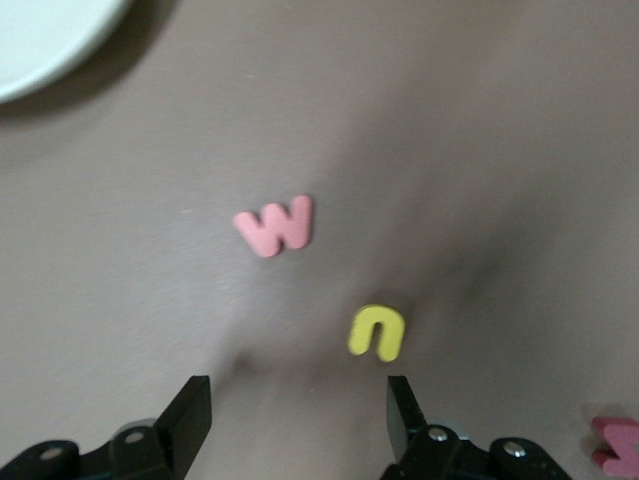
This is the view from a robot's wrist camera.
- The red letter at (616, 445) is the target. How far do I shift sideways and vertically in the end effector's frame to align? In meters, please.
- 0.150 meters right; 0.035 meters down
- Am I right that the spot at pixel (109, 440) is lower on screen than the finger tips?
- yes
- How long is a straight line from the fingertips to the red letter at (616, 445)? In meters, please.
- roughly 0.155 meters
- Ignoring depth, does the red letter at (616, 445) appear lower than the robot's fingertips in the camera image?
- yes
